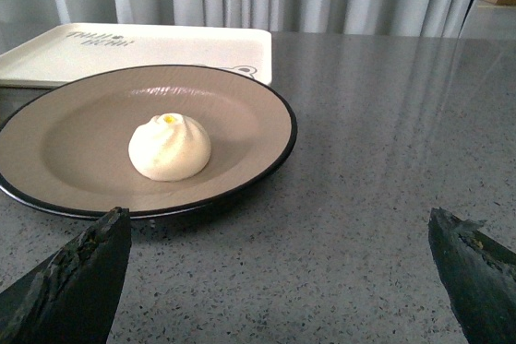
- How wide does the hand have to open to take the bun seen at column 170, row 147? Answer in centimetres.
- 5.8 cm.
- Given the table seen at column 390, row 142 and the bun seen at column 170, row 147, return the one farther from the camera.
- The table.
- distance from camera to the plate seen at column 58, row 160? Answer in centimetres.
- 27.0 cm.
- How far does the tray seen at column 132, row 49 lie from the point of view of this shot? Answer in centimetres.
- 59.8 cm.
